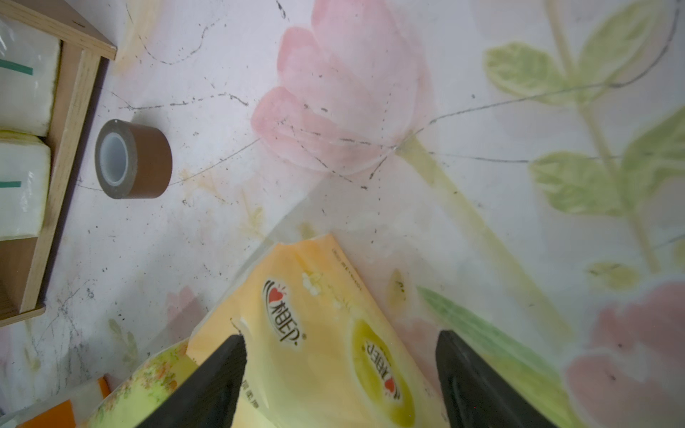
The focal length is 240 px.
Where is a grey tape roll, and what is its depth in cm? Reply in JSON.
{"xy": [132, 147], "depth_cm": 17.2}
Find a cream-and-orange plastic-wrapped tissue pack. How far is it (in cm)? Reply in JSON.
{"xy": [331, 370], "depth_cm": 9.5}
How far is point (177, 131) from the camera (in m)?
0.190
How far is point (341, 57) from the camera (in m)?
0.136
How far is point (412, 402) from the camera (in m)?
0.098
